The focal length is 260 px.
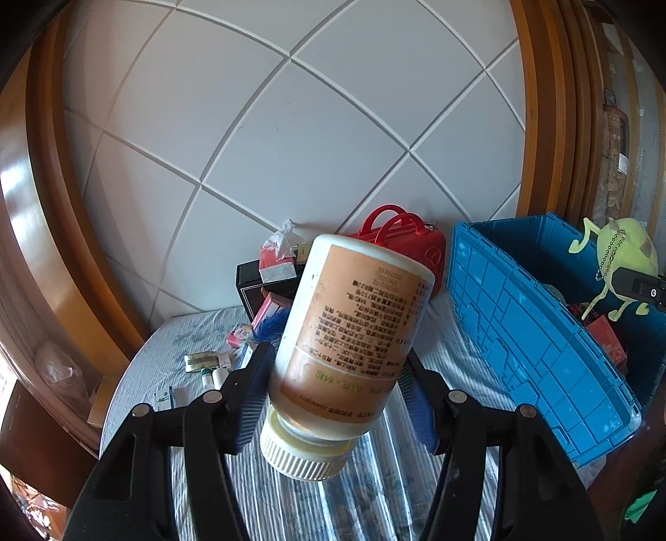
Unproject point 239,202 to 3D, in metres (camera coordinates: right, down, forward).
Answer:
(-0.261, -0.223, 0.663)

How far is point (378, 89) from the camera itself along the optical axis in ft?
1.732

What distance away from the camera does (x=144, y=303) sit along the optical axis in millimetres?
795

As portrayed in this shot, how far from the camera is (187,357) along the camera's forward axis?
1.964ft

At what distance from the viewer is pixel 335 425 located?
81 millimetres

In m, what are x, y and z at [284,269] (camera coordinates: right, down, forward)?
(-0.115, -0.031, 0.610)

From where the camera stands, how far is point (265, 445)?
93 mm

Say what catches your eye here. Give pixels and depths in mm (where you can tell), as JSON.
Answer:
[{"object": "black box", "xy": [258, 287], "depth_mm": 652}, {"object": "striped tablecloth", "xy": [375, 491], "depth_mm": 359}, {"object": "white pill bottle", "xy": [350, 346], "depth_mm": 80}, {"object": "blue crate", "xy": [537, 337], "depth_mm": 320}, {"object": "plush monster", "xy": [620, 258]}, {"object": "blue feather", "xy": [267, 329], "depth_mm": 629}]

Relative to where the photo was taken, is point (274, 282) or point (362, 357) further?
point (274, 282)

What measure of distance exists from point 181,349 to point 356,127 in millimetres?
840

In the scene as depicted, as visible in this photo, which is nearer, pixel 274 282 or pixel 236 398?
pixel 236 398

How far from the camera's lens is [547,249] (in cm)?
58.7

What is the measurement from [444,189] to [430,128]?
203mm

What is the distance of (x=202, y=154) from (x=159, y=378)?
661 millimetres

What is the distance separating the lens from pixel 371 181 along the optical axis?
2.240 ft

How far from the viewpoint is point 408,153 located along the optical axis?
643 mm

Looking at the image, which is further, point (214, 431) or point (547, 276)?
point (547, 276)

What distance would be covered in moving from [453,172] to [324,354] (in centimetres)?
80.6
